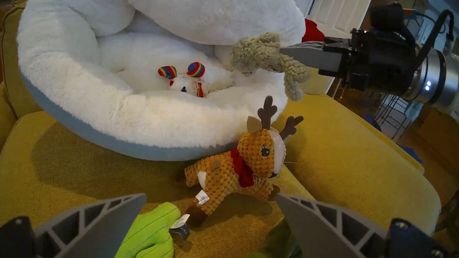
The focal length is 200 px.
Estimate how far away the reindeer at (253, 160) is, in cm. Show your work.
Real span: about 21.8 cm
Endpoints: (189, 218), (303, 118)
Span in pixels = sqrt((303 - 189)^2 + (218 - 118)^2) = 152 px
Distance from the camera = focal length * real span / span in pixels = 200 * 21.8 / 152 = 28.7 cm
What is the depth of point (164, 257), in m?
0.21
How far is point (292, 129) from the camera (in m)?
0.30
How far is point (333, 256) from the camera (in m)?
0.07
